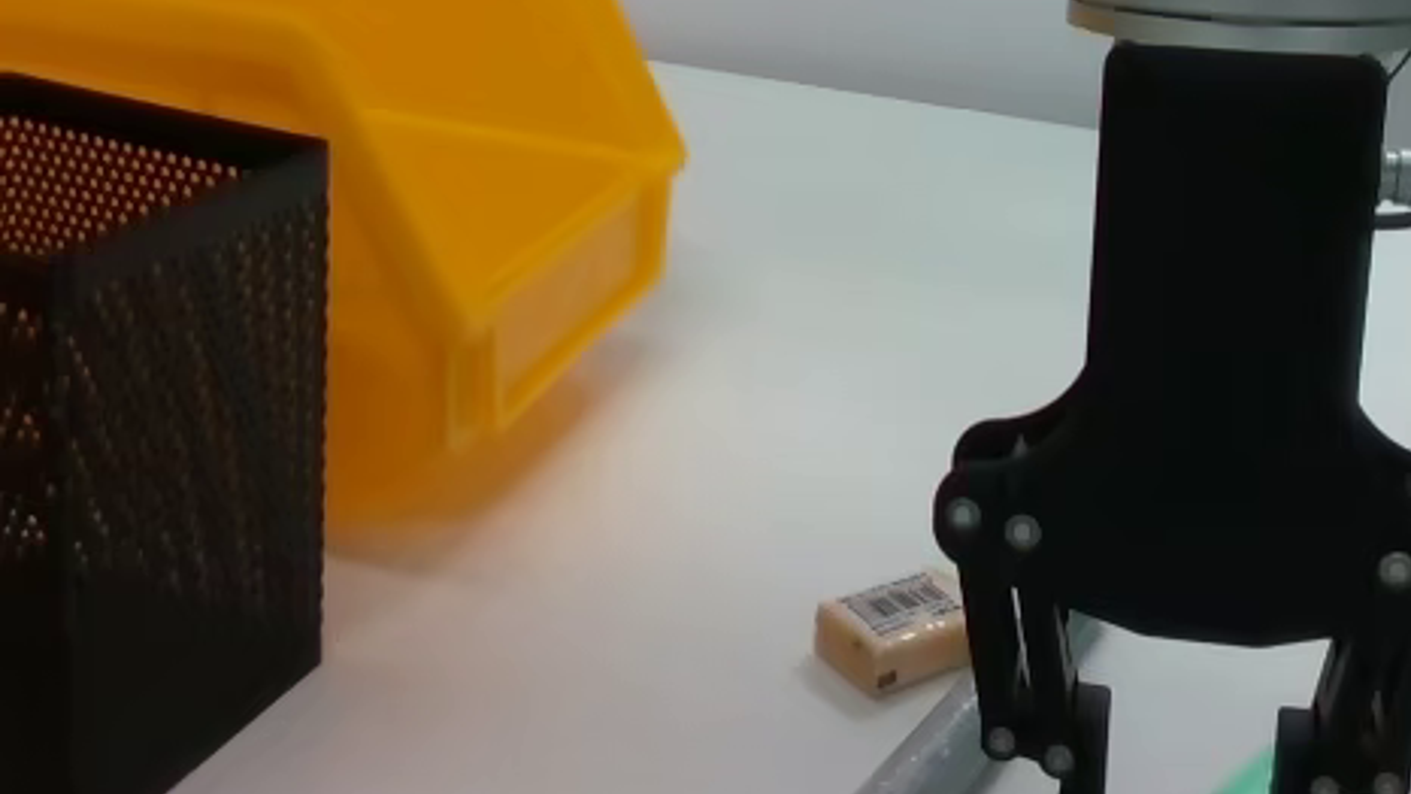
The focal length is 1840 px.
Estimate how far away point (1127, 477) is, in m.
0.266
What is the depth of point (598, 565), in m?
0.418
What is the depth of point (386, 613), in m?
0.390
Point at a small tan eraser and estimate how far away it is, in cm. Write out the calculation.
Position in the image: (891, 628)
Endpoints: (874, 585), (907, 685)
Span in the image = sqrt((907 - 874)**2 + (685 - 585)**2) = 105 px
True span ~ 2.3 cm
Depth = focal length * true span / span in the image = 1840 * 2.3 / 105 = 40.3 cm
